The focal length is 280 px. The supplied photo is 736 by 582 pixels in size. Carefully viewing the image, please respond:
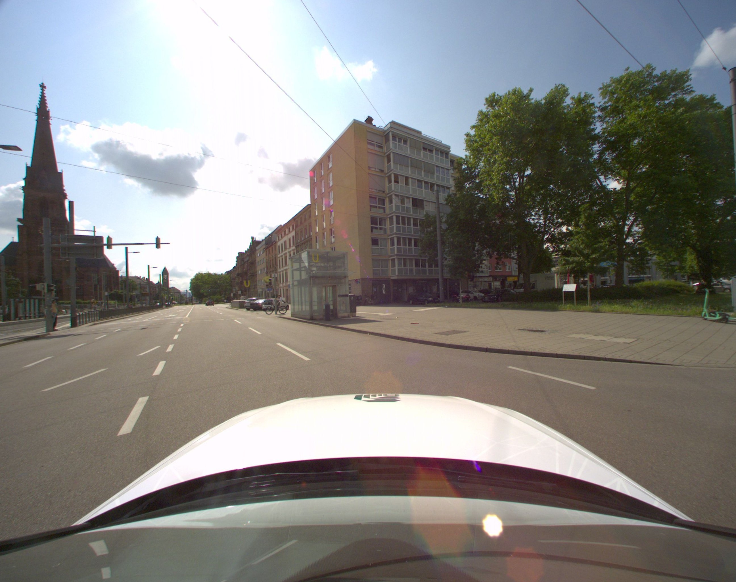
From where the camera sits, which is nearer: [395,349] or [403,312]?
[395,349]

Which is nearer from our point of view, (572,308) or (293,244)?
(572,308)

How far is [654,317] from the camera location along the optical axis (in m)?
11.6

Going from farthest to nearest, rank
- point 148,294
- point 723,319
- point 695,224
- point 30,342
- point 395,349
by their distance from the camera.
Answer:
point 148,294 → point 695,224 → point 30,342 → point 723,319 → point 395,349

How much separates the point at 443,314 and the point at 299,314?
30.2 ft

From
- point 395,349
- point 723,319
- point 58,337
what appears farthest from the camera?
point 58,337

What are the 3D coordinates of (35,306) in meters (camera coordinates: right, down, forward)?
(-45.53, 2.23, 37.19)

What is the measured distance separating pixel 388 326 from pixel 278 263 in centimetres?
5860

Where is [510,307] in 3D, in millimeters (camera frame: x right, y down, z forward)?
(8775, 1160, 17574)

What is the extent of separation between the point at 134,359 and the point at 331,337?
5764 millimetres

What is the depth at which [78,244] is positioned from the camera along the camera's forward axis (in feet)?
59.7

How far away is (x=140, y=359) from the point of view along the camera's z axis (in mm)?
7666

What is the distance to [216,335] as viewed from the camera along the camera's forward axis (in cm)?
1209

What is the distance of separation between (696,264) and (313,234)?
4654 cm

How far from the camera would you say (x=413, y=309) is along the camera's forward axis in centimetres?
2129

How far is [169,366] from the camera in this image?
6658mm

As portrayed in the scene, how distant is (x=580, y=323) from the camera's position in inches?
435

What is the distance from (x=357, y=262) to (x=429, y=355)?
91.8 ft

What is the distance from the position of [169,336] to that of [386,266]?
26526 mm

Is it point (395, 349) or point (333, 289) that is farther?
point (333, 289)

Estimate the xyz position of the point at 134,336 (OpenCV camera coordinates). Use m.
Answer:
(-11.03, 2.15, 12.74)

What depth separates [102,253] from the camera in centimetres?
1886

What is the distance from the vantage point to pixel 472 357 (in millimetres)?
6688
